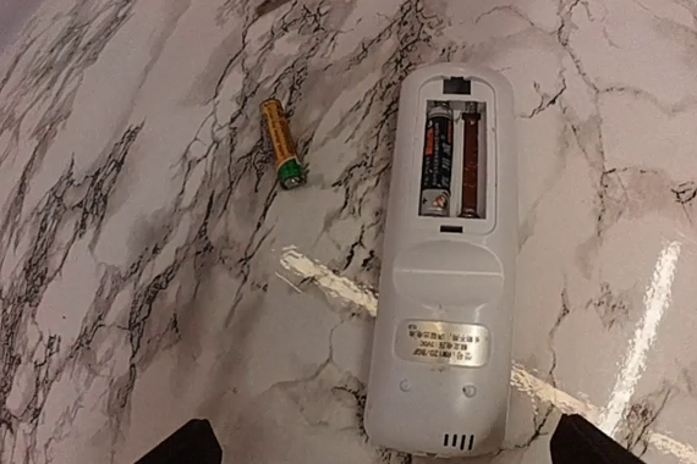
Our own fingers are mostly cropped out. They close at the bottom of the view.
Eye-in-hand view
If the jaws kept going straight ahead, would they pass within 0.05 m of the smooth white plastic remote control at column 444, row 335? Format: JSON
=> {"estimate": true}
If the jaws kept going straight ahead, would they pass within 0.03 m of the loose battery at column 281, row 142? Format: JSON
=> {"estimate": false}
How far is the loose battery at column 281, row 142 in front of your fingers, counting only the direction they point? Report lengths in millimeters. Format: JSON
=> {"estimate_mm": 98}
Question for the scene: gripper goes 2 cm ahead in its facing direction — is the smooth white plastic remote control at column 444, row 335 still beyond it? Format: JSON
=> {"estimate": true}
